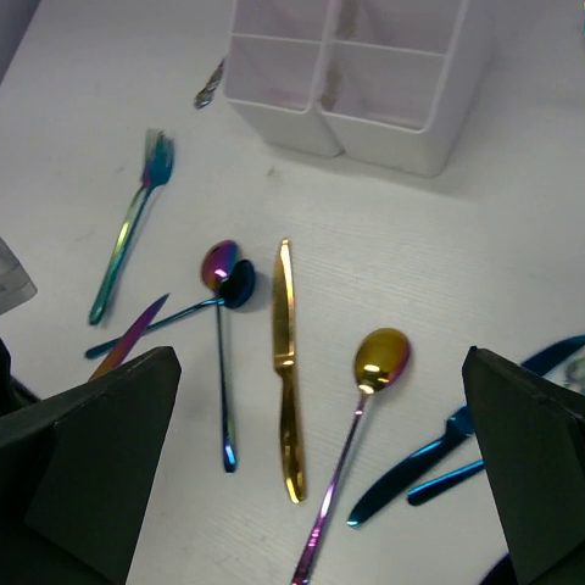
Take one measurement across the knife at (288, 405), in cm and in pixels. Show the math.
Real size ≈ 21.1 cm
Edges: (279, 248), (294, 502)
Size in the image = √((294 − 279)² + (502 − 248)²) = 254 px
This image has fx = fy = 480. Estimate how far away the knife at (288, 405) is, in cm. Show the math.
Distance = focal length × real size ÷ size in the image = 480 × 21.1 ÷ 254 = 39.9 cm
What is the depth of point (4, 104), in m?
0.648
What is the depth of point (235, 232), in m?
0.454
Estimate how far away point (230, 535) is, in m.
0.377
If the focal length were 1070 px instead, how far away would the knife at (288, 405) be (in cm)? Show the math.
Distance = focal length × real size ÷ size in the image = 1070 × 21.1 ÷ 254 = 88.9 cm
